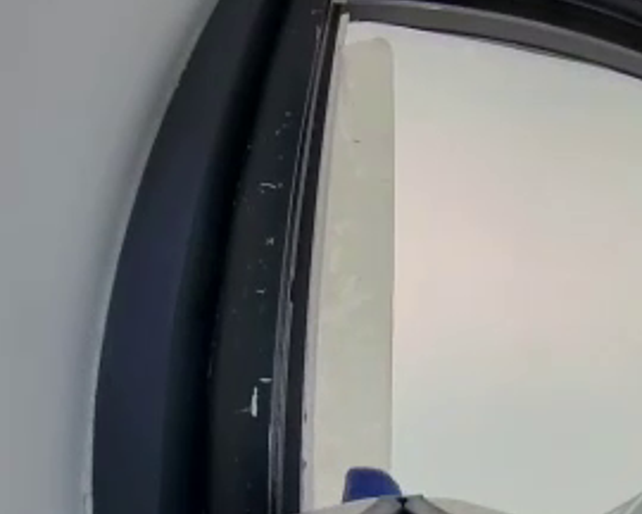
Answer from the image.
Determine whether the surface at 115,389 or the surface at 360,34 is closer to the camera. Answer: I'd say the surface at 115,389.
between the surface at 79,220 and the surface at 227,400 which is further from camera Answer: The surface at 227,400, it's more distant.
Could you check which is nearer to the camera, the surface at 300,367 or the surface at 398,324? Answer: The surface at 300,367 is nearer.
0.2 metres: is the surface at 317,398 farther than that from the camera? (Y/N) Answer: Y.
